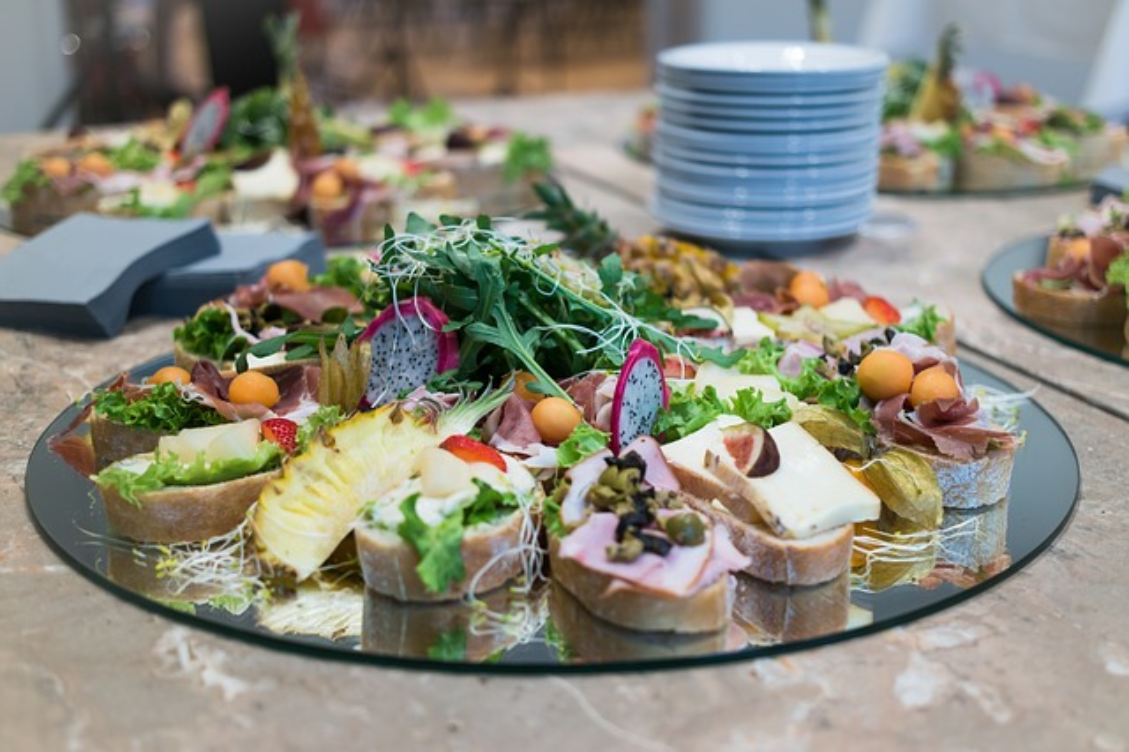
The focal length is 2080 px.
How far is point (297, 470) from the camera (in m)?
0.767
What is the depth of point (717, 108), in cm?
115.2
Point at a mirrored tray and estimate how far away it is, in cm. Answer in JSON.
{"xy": [556, 611], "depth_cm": 72.1}
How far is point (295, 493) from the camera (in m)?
0.761
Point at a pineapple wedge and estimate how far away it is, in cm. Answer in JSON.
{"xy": [350, 479], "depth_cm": 76.6}
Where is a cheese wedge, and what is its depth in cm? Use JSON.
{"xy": [780, 491], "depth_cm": 75.9}
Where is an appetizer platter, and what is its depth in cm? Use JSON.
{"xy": [549, 461], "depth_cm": 78.8}
